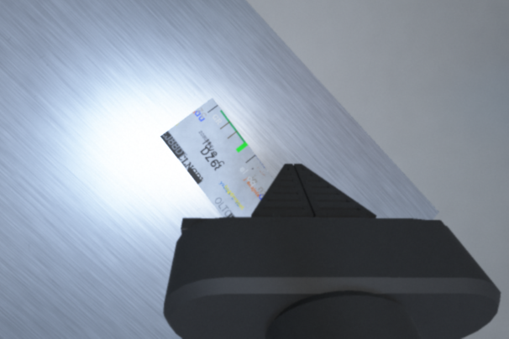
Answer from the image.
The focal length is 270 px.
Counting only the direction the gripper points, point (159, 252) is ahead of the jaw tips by 19.1 cm.
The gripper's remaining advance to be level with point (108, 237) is 19.8 cm.
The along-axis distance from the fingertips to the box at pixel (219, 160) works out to 23.1 cm.
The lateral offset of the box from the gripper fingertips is 5.7 cm to the left.
